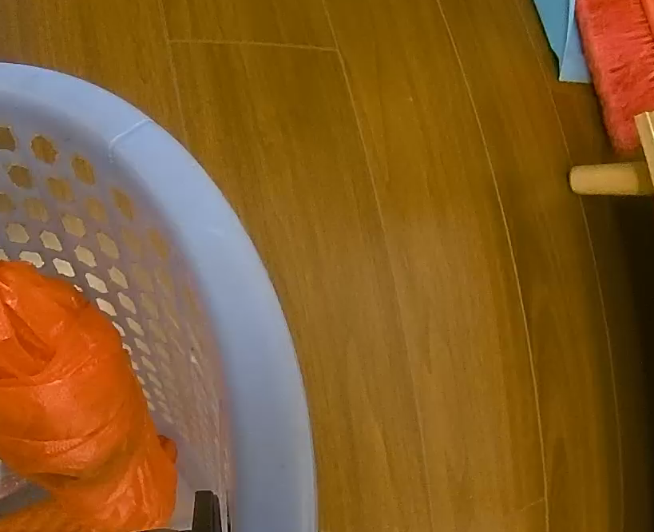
**From where this photo was taken, how far away is the spot at x=191, y=74? Roughly is fine. Use a full sentence.**
Relative to the camera, the spot at x=191, y=74 sits at a depth of 42 cm.

**Quick one: depth of the spot at x=283, y=73? Roughly is fine. Use a full sentence.**
The spot at x=283, y=73 appears at a camera distance of 46 cm.

**From this vantage point, how far off is the spot at x=251, y=471? Roughly is fine. Use a full sentence.**
The range from the camera to the spot at x=251, y=471 is 8 cm.

**How far is the spot at x=283, y=73 to the spot at x=504, y=152? Roughly is fine. Use a full sentence.**
Taking depth into account, the spot at x=283, y=73 and the spot at x=504, y=152 are 24 cm apart.

**What distance is the spot at x=383, y=374 from the camera at? Roughly is fine. Use a full sentence.**
In camera coordinates, the spot at x=383, y=374 has a depth of 46 cm.

**Need depth of the spot at x=580, y=505 from the camera. Roughly is fine. Use a full sentence.**
The range from the camera to the spot at x=580, y=505 is 58 cm.

**the spot at x=504, y=152 or the spot at x=644, y=314 nearer to camera
Use a full sentence.**
In the comparison between the spot at x=504, y=152 and the spot at x=644, y=314, the closer to the camera is the spot at x=504, y=152.

